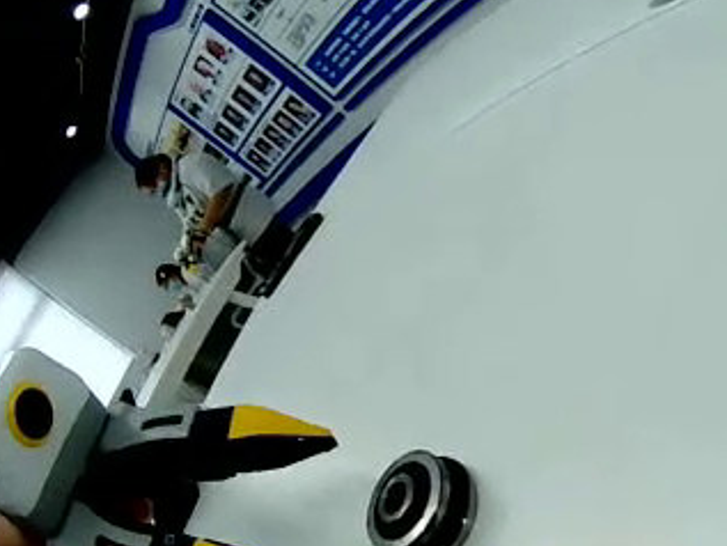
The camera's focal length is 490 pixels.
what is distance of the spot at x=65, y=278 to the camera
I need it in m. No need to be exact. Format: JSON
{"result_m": 3.90}
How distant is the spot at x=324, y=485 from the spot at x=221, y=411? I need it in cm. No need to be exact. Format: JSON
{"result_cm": 8}
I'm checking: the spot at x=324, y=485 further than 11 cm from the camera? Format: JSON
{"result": true}
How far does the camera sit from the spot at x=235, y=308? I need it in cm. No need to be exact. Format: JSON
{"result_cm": 219}
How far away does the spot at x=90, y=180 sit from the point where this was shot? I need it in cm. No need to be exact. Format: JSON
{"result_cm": 423}
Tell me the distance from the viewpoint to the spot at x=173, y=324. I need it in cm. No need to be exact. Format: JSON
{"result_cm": 309}
